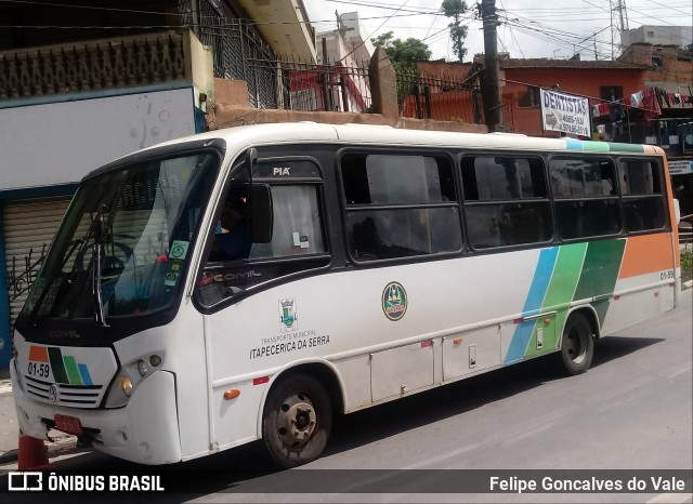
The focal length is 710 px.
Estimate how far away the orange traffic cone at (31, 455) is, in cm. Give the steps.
Edge pixels: (28, 435), (28, 471)
Real size ≈ 29.0 cm
Apparent size = 471 − 435 = 36 px
Depth = focal length × real size ÷ apparent size = 710 × 29.0 ÷ 36 = 571.9 cm
